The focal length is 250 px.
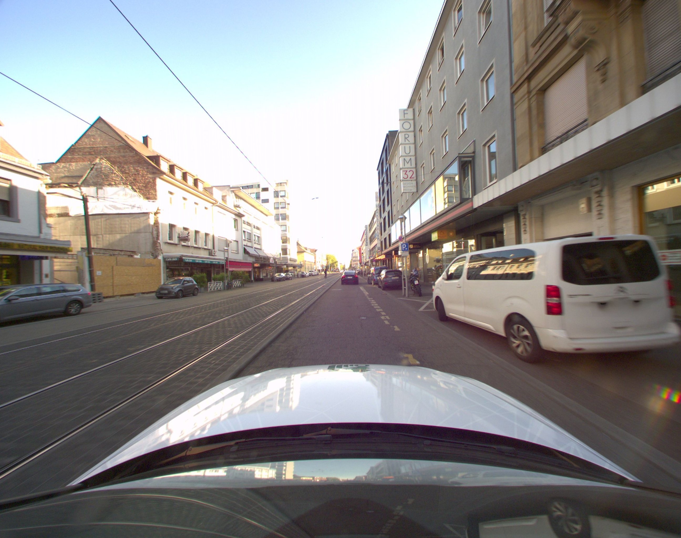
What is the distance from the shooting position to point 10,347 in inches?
224

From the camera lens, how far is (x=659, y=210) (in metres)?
5.87

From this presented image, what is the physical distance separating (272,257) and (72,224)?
102 ft

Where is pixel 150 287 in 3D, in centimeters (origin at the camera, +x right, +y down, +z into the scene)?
(-1621, 162, 2126)

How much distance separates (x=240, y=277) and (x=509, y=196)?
28928mm

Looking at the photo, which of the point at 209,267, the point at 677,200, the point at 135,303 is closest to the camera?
the point at 677,200

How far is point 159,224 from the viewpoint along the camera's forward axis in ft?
73.9

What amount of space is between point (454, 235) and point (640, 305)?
1094cm

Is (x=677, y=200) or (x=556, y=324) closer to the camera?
(x=556, y=324)

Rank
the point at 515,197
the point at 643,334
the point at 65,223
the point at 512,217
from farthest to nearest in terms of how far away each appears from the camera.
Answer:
the point at 65,223 → the point at 512,217 → the point at 515,197 → the point at 643,334

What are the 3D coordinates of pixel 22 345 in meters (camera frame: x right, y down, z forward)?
(-7.27, 1.74, 5.74)

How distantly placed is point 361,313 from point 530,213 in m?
6.78

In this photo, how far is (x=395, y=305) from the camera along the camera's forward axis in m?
11.0

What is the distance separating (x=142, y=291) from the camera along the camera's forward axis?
20380 mm

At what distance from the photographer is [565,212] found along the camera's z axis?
25.5 ft

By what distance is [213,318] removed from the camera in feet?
27.5

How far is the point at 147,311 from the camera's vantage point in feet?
38.8

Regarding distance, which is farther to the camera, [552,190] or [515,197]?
[515,197]

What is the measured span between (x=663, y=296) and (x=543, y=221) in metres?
5.88

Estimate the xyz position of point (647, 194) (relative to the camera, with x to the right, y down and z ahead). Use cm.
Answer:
(695, -165, 586)

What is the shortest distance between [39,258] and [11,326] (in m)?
5.51

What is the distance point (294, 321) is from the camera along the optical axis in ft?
25.2

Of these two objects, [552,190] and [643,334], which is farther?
[552,190]
